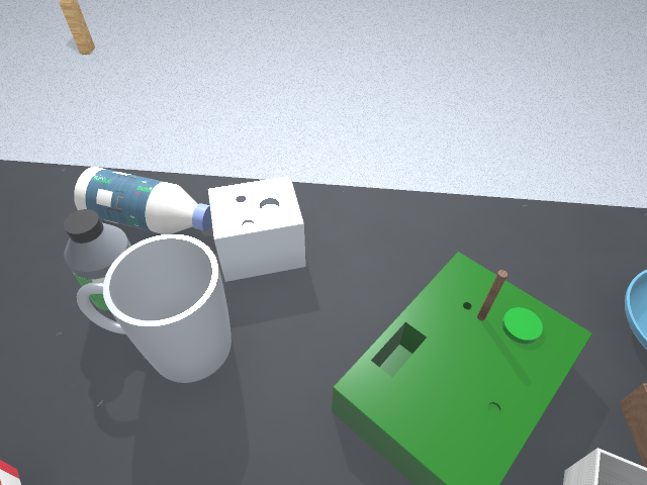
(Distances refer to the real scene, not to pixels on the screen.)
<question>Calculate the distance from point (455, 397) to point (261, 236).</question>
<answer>9.4 inches.</answer>
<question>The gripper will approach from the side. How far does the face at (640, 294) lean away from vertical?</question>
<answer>52 deg.</answer>
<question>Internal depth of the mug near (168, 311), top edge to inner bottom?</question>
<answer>4.6 inches.</answer>
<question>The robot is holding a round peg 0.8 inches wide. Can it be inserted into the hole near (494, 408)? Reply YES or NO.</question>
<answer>NO.</answer>
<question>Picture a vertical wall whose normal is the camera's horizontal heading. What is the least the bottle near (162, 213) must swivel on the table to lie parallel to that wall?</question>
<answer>16 deg.</answer>
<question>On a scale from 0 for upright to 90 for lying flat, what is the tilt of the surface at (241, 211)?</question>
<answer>90 deg.</answer>
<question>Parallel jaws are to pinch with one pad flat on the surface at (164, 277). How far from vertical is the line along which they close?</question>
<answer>87 deg.</answer>
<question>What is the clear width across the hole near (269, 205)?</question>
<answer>0.8 inches.</answer>
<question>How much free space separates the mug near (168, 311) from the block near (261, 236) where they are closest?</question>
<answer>1.4 inches.</answer>
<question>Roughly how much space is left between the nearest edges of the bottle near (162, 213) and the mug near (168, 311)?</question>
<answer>3.5 inches.</answer>
